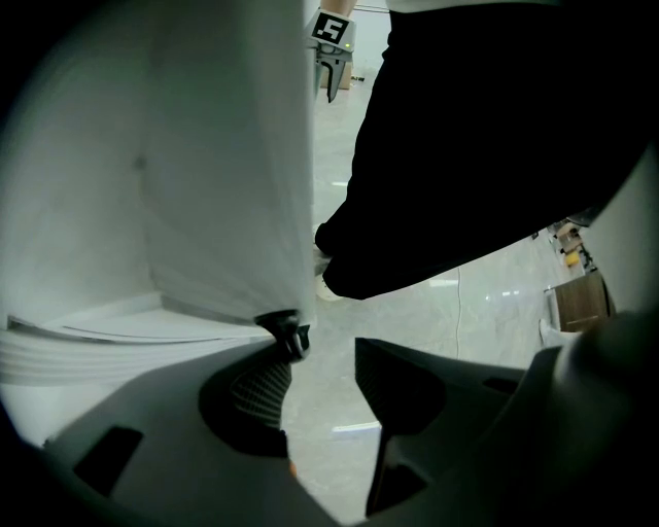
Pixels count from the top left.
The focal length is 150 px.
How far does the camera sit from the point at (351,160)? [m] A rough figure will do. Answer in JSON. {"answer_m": 1.03}
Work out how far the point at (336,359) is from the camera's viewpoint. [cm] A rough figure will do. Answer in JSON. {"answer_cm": 56}
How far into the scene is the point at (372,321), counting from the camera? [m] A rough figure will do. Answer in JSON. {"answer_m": 0.63}
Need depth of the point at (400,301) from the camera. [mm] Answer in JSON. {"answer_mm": 668}
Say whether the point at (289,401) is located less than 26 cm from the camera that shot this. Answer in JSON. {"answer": false}
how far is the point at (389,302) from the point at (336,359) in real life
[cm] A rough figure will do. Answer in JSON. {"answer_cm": 34}
